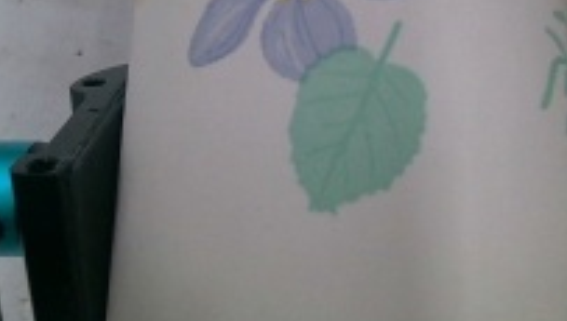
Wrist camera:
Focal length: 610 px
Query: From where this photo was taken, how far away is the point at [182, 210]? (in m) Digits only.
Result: 0.069
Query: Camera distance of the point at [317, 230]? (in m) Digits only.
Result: 0.064
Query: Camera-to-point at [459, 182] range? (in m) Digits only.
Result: 0.064
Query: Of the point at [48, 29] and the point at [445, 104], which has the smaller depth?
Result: point at [445, 104]
